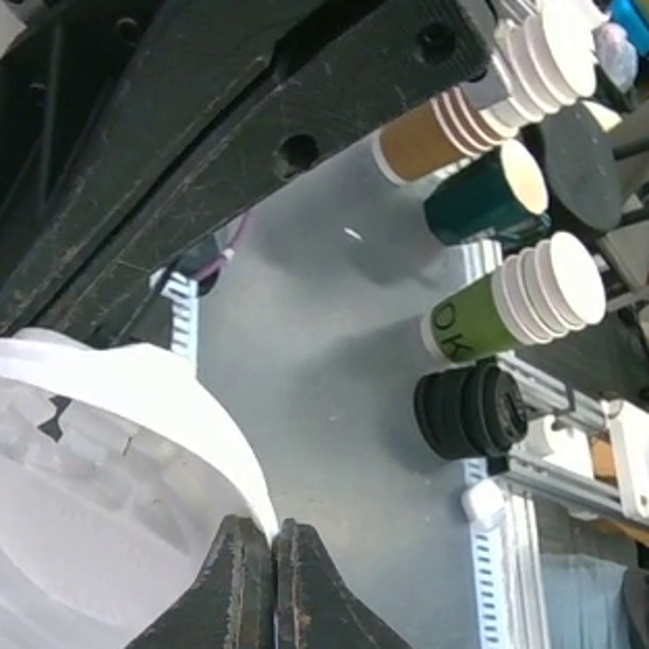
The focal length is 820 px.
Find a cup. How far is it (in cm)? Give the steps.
Pixel: (496, 195)
Opposite edges: (435, 238), (541, 172)
Span in pixels = √((541 − 435)² + (238 − 172)²) = 125 px
Physical span ≈ 12.7 cm
Distance from the camera = focal length × physical span ÷ span in pixels = 820 × 12.7 ÷ 125 = 83.3 cm
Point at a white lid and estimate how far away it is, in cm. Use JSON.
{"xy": [52, 548], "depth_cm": 16.8}
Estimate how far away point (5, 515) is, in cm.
16.8
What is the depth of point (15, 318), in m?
0.15
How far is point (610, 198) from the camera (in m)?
1.66
